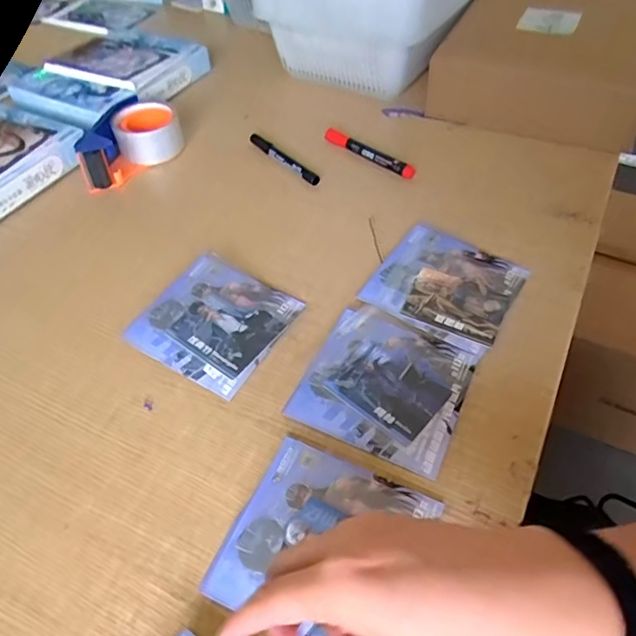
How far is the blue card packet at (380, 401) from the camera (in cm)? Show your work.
Edges: (314, 358), (457, 421)
Real size ~ 14.0 cm
Size in the image = sqrt((457 - 314)**2 + (421 - 358)**2) = 156 px
Focal length ~ 530 px
Distance from the camera = focal length * real size / size in the image = 530 * 14.0 / 156 = 47.6 cm
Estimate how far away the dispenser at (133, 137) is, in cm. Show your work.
Edges: (81, 169), (178, 119)
Real size ~ 14.5 cm
Size in the image = sqrt((178 - 81)**2 + (169 - 119)**2) = 109 px
Distance from the camera = focal length * real size / size in the image = 530 * 14.5 / 109 = 70.5 cm
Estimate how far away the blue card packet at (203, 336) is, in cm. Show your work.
Edges: (250, 276), (173, 370)
Real size ~ 12.1 cm
Size in the image = sqrt((250 - 173)**2 + (370 - 276)**2) = 122 px
Distance from the camera = focal length * real size / size in the image = 530 * 12.1 / 122 = 52.6 cm
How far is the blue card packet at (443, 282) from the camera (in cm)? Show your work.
Edges: (386, 257), (506, 313)
Real size ~ 13.6 cm
Size in the image = sqrt((506 - 386)**2 + (313 - 257)**2) = 132 px
Distance from the camera = focal length * real size / size in the image = 530 * 13.6 / 132 = 54.6 cm
